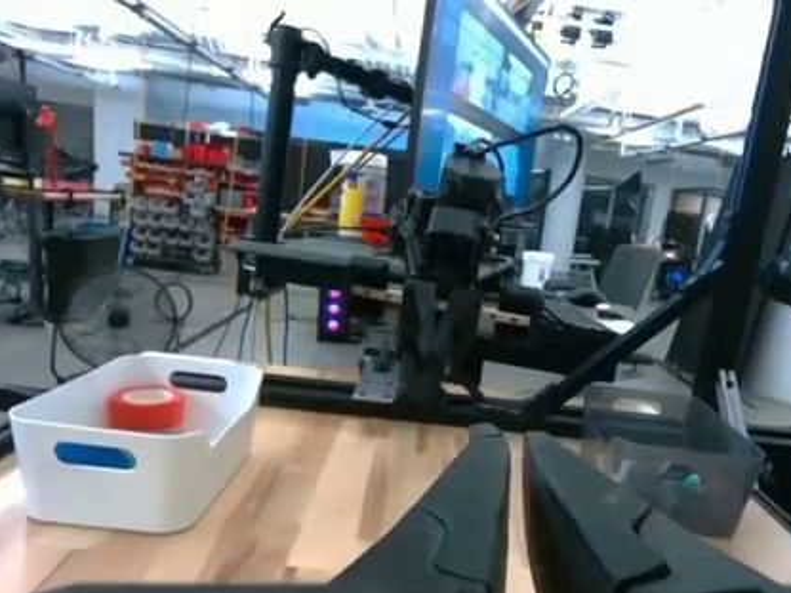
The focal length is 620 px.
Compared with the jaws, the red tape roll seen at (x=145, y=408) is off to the left.
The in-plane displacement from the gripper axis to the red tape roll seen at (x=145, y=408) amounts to 24 centimetres to the left and 14 centimetres down.
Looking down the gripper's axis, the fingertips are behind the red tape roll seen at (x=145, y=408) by 30 centimetres.
